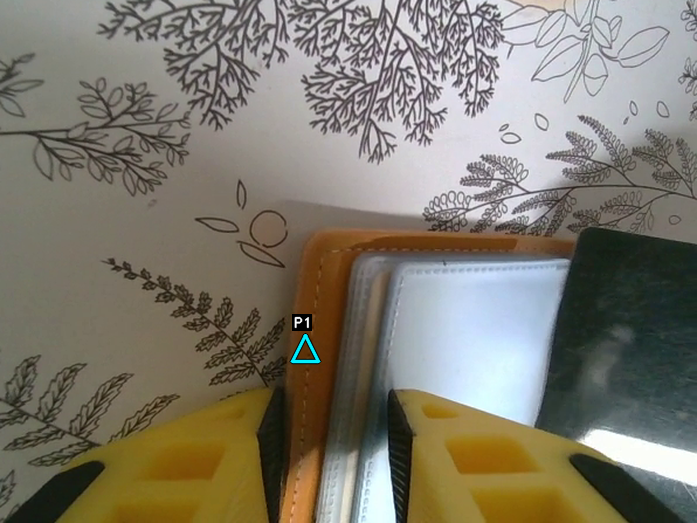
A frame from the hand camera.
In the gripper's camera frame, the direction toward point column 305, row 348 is up.
